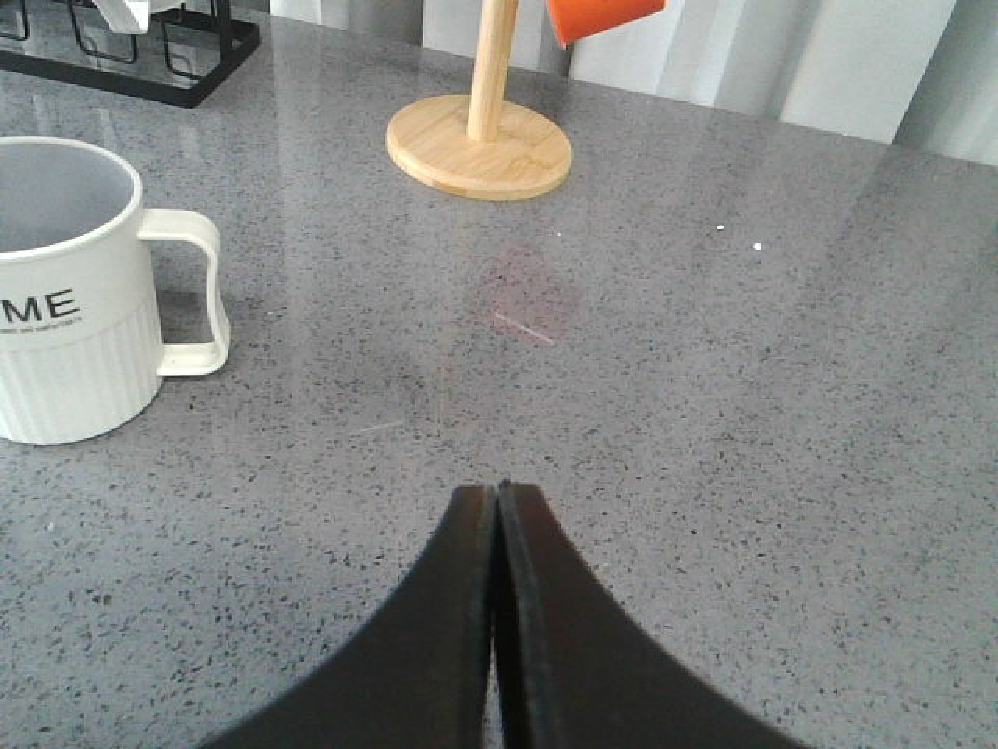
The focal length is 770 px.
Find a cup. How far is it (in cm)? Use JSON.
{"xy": [78, 289], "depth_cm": 27.5}
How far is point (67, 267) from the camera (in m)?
0.267
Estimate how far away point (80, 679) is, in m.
0.251
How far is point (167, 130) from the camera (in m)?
0.507
